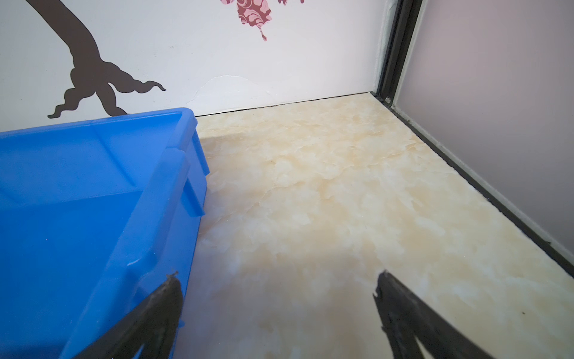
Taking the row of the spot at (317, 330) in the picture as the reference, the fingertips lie above it.
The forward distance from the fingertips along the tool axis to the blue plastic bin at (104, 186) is 163 mm.
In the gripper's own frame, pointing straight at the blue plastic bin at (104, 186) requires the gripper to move down.
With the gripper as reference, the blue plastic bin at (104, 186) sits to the left.
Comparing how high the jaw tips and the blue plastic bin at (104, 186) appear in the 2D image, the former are lower.
